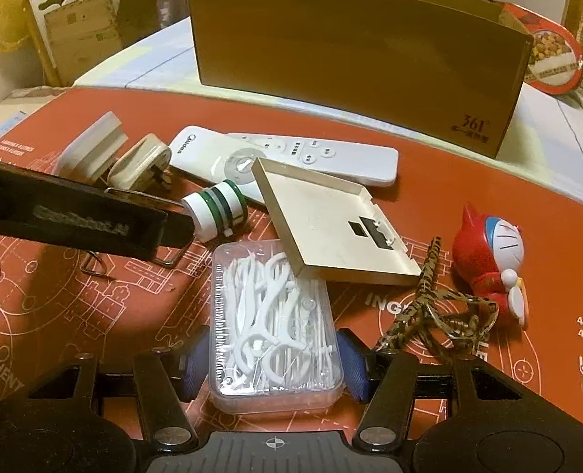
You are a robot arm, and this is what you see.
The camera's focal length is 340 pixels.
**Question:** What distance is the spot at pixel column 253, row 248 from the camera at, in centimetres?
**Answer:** Close to 16.2 centimetres.

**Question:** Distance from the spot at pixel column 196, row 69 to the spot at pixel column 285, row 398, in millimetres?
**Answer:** They're about 438 millimetres apart.

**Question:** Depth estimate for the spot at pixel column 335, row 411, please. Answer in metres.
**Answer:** Somewhere near 0.151 metres.

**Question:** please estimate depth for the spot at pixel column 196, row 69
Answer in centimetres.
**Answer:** About 42.2 centimetres from the camera.

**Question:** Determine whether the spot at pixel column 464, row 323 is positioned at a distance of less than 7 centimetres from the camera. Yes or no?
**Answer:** no

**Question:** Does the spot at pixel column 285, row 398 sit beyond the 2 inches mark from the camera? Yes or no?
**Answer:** yes

